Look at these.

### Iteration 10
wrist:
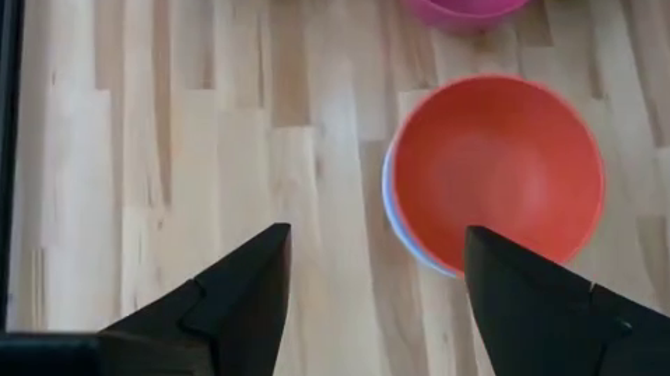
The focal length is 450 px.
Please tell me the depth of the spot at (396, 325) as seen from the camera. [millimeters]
415 millimeters
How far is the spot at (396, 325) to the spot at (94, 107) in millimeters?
352 millimeters
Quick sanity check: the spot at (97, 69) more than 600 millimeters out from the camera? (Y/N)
N

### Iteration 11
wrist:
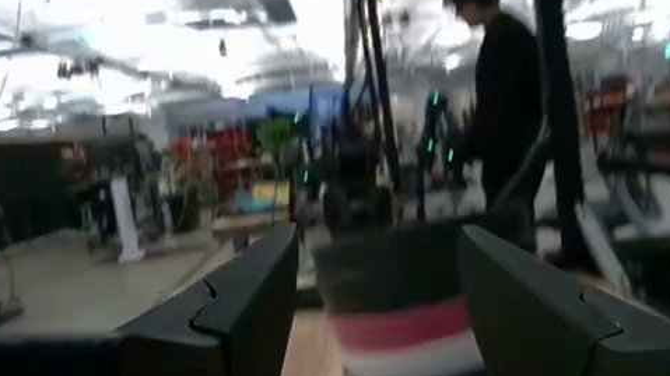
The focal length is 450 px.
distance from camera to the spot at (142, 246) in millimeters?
5777 millimeters
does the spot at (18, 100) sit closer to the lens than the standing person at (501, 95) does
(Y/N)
N
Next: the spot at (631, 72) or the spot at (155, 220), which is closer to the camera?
the spot at (631, 72)
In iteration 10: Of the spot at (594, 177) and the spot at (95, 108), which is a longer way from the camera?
the spot at (95, 108)
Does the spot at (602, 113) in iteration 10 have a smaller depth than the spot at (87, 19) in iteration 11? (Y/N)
Y
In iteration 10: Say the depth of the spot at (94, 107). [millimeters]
435 millimeters
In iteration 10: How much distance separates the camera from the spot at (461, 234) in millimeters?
368 millimeters
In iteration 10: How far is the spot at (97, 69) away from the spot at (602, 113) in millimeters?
515 millimeters
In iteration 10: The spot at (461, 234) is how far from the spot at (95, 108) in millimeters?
357 millimeters
